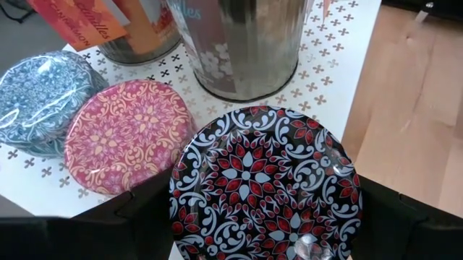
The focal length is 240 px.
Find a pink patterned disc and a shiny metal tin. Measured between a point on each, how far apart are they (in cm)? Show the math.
Pink patterned disc: at (127, 136), depth ≈ 11.1 cm
Shiny metal tin: at (249, 43), depth ≈ 11.4 cm
Gap across the image ≈ 7.3 cm
Depth gap = 11.4 − 11.1 = 0.3 cm
Straight-line distance = √(gap across the image² + depth gap²) = √(7.3² + 0.3²) = 7.3 cm
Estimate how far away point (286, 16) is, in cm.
11.0
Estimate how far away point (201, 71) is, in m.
0.15
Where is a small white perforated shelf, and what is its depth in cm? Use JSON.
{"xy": [329, 53], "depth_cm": 16.9}
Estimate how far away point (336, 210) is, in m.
0.07
